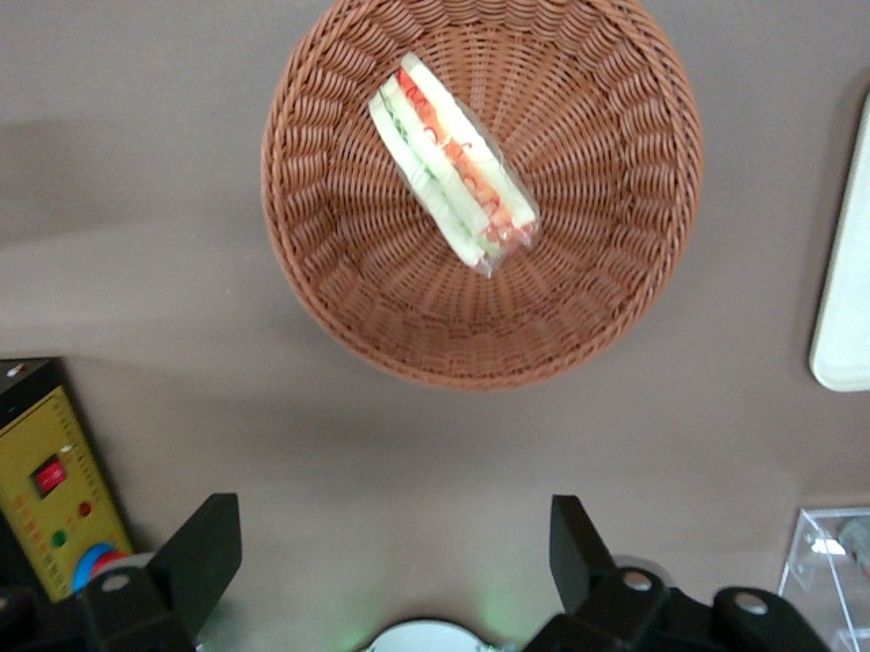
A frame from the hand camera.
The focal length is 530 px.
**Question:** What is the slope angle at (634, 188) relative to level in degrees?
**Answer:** 57

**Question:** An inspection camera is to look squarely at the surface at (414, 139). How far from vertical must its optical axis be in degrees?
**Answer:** 49

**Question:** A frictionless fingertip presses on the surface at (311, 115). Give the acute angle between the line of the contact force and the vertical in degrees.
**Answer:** 63

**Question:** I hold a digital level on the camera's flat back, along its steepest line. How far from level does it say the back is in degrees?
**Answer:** 24

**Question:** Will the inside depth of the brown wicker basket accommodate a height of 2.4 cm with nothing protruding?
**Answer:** Yes

